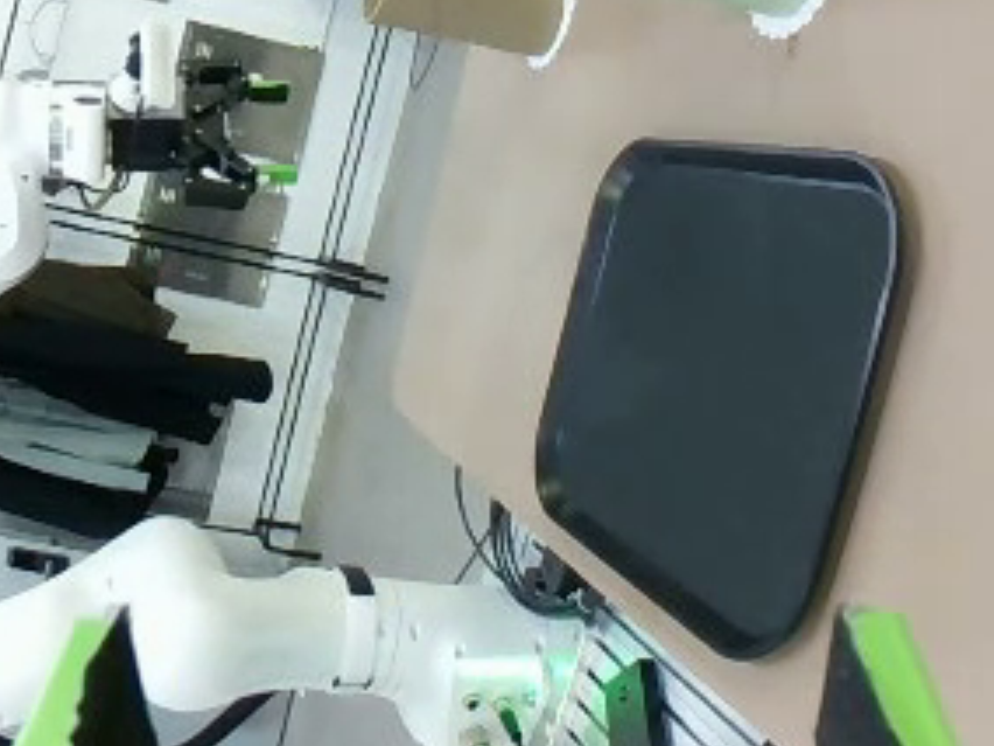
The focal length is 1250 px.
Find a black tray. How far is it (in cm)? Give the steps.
Location: (715, 373)
Opposite edges: (661, 603), (772, 150)
Apparent span = sqrt((772 - 661)^2 + (603 - 150)^2) = 466 px
True span ≈ 26.5 cm
Depth = focal length * true span / apparent span = 1250 * 26.5 / 466 = 71.1 cm
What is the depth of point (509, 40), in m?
1.056
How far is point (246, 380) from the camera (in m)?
4.434
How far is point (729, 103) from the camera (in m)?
0.758
